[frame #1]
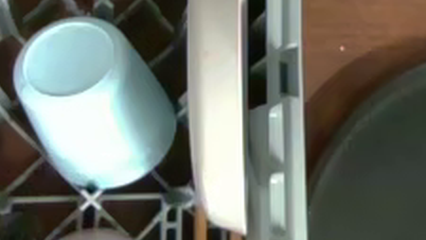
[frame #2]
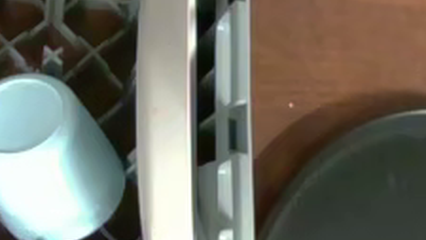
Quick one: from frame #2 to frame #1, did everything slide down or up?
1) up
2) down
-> 1) up
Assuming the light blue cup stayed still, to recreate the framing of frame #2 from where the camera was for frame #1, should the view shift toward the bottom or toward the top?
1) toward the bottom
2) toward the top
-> 2) toward the top
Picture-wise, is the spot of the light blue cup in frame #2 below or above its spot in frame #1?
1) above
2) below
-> 2) below
